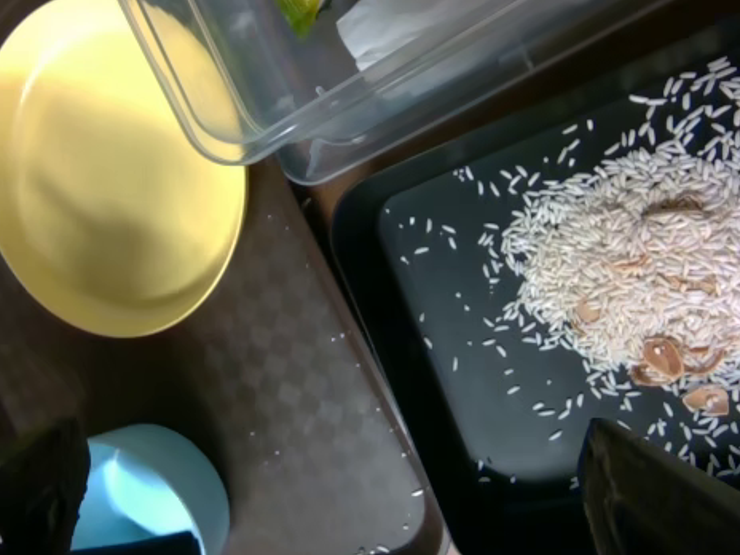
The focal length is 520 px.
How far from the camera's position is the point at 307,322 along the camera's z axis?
0.274 meters

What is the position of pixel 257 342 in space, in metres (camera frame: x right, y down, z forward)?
(-0.063, 0.036, 0.284)

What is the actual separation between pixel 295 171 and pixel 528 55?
11.6 centimetres

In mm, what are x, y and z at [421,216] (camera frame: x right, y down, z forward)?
(24, -29, 246)

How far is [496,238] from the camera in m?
0.239

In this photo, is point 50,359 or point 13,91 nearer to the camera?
point 13,91

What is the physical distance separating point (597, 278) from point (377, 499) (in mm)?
162

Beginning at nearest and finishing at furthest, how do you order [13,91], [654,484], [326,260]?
[654,484], [326,260], [13,91]

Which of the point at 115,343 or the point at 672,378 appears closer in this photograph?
the point at 672,378

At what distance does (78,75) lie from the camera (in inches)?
11.11

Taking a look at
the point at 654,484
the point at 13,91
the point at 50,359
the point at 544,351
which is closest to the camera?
the point at 654,484

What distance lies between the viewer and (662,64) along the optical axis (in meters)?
0.210

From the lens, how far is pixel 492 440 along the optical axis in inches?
10.18

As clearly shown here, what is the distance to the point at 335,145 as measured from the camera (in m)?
0.250

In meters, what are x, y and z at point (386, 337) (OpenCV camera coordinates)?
(0.008, 0.030, 0.260)

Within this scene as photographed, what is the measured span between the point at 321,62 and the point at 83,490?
7.67 inches

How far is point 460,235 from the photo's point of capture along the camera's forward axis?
0.799ft

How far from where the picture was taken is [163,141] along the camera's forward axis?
0.275 metres

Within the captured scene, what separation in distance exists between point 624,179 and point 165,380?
267 millimetres

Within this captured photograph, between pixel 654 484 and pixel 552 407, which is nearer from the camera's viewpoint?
pixel 654 484

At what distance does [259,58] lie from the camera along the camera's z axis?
249 millimetres

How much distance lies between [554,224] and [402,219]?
6.7cm

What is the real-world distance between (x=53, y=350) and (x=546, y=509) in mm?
312
